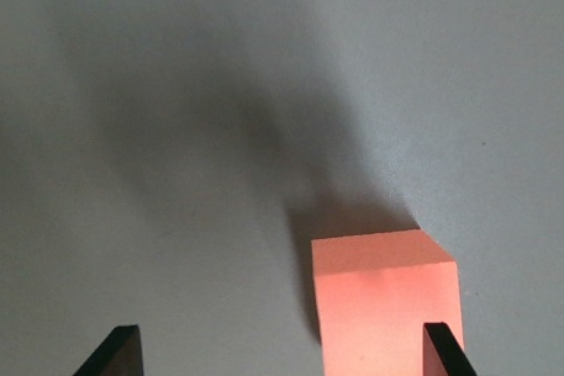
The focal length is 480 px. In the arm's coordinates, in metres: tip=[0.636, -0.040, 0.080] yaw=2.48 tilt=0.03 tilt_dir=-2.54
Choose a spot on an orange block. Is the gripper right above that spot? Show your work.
Orange block: at (381, 284)
Where the gripper would land: (291, 257)
Gap right in the image ≈ 0.039 m
Gap up in the image ≈ 0.004 m
Image right, in the arm's axes = (cos(yaw), sin(yaw)) = (cos(2.48), sin(2.48)) = (-0.789, 0.614)
Image up, in the arm's axes = (-sin(yaw), cos(yaw)) = (-0.614, -0.789)
Move = gap right × image right + gap up × image up = 0.039 × (-0.789, 0.614) + 0.004 × (-0.614, -0.789) = (-0.033, 0.021) m
New position = tip + move = (0.636, -0.040) + (-0.033, 0.021) = (0.603, -0.019) m
Length of the move = √((-0.033)² + 0.021²) = 0.039 m
Lined up (within 0.02 m)? 0.039 ≥ 0.02, so no
